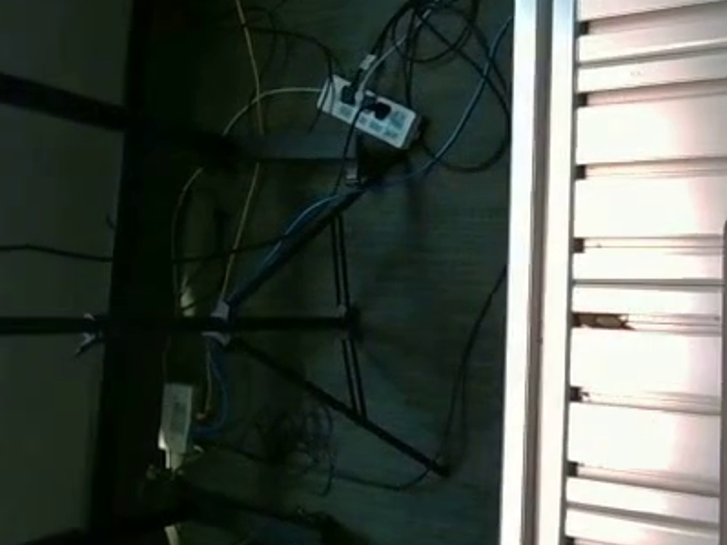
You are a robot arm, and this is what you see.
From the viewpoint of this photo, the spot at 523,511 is 347 millimetres away.
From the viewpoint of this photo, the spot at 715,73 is 333 millimetres away.
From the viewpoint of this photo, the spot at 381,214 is 1252 millimetres away.
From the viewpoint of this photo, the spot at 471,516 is 1202 millimetres away.
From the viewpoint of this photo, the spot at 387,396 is 1237 millimetres away.
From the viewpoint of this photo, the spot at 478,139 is 1222 millimetres away.
